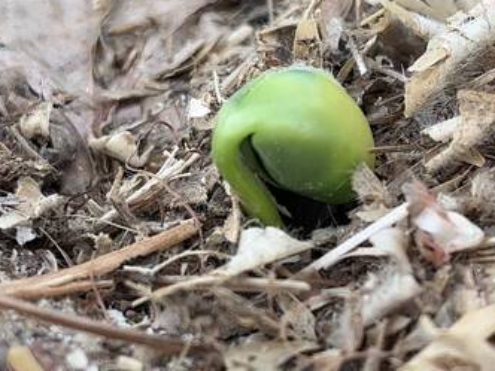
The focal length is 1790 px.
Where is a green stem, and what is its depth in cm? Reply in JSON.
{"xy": [243, 175], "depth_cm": 15.7}
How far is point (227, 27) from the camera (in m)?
0.20
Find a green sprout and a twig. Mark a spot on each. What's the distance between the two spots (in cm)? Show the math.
Green sprout: at (291, 140), depth: about 15.4 cm
Twig: at (97, 265), depth: about 15.8 cm
Offset in the image plane: about 2.0 cm
Depth offset = 15.8 - 15.4 = 0.4 cm
Straight-line distance = sqrt(offset in the image plane^2 + depth offset^2) = sqrt(2.0^2 + 0.4^2) = 2.0 cm
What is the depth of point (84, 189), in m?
0.18
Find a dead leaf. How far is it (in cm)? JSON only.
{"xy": [9, 21], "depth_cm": 20.4}
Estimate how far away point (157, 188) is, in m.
0.17
